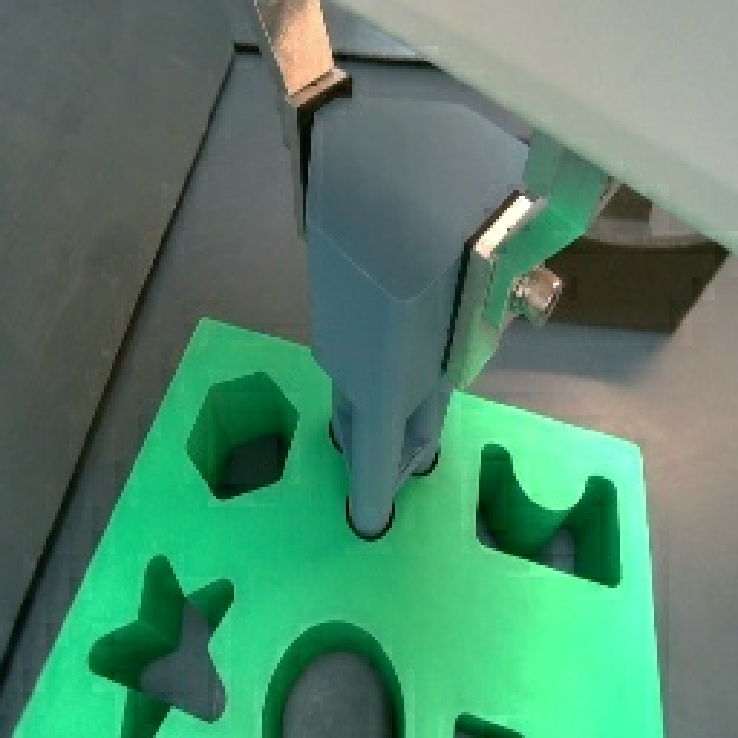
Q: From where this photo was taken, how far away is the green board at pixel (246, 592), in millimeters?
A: 181mm.
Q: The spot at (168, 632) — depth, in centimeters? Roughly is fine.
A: Around 20cm.
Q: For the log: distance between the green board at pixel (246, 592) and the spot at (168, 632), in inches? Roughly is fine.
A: That's roughly 2in.
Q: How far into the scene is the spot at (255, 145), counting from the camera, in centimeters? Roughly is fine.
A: 39cm.
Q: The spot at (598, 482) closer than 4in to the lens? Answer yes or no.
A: No.
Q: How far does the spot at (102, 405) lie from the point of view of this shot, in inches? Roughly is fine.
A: About 11in.
